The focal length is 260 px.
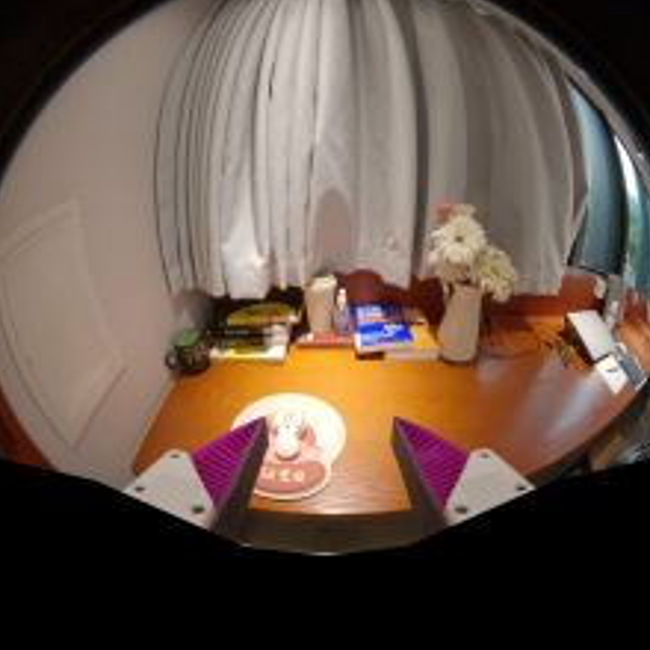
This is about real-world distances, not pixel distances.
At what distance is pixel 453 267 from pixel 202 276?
1.901 feet

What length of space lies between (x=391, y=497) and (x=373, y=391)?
0.840 ft

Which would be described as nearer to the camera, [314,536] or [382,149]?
[382,149]

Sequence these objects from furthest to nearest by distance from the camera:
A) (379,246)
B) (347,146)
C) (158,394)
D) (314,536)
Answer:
(314,536) > (379,246) > (158,394) > (347,146)

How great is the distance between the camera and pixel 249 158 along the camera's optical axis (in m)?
0.45

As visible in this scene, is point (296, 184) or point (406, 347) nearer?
point (296, 184)

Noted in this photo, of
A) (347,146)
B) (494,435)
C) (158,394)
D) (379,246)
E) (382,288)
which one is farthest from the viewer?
(382,288)

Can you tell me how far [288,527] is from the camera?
2.919ft

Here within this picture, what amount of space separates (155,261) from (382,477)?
2.175 ft

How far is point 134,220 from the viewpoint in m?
0.40

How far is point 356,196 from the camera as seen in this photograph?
1.960 ft

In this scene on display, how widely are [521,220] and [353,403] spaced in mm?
656

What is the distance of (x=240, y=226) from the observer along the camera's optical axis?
0.51 m

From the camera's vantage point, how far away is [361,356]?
675 mm

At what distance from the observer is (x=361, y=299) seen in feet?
2.63

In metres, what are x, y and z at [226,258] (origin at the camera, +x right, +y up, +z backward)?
(-0.216, 0.145, -0.524)

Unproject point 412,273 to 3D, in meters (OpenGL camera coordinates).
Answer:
(0.267, 0.158, -0.751)

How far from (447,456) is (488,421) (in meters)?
0.49

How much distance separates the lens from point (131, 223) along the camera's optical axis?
1.301 ft

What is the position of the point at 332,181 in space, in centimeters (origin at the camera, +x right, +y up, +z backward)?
(1.6, 30.7, -49.5)

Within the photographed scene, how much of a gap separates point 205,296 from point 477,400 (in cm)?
83.1

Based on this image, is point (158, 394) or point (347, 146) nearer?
point (347, 146)

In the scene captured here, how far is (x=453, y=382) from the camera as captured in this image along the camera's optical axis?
565 millimetres
